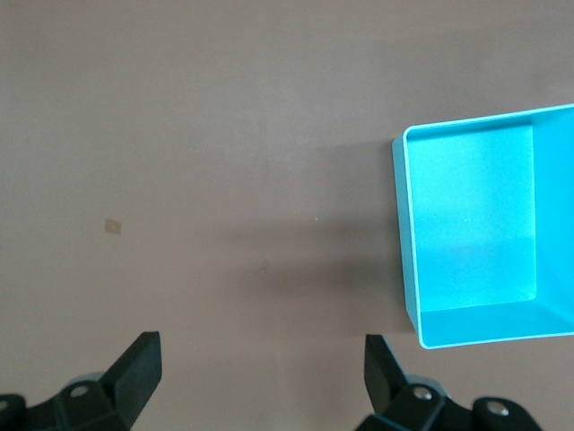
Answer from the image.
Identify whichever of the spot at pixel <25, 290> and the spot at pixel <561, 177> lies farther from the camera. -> The spot at pixel <25, 290>, by depth.
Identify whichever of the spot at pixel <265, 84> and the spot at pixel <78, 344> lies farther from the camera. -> The spot at pixel <78, 344>, by depth.
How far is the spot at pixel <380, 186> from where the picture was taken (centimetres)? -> 57.0 cm from the camera.
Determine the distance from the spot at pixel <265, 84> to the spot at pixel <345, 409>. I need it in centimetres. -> Approximately 58.9 cm.
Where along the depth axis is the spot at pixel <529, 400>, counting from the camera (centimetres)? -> Roughly 61.6 cm from the viewpoint.
